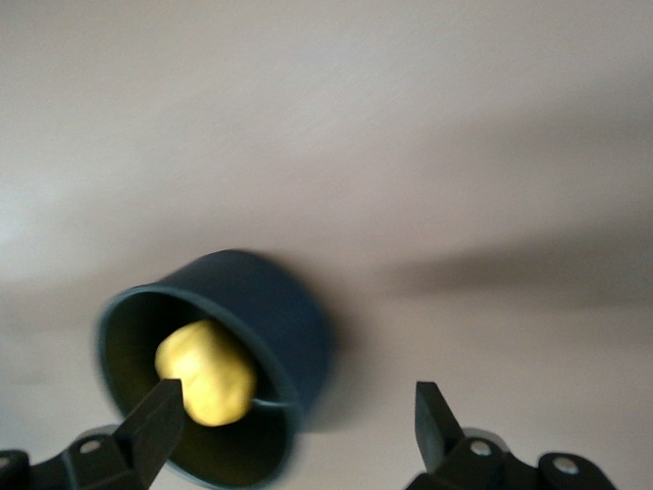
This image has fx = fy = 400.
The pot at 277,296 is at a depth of 0.28 m.
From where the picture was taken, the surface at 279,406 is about 0.34 m away.
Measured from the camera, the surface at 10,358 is 0.52 m away.
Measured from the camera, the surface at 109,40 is 0.30 m away.
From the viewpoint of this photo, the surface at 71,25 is 0.31 m away.
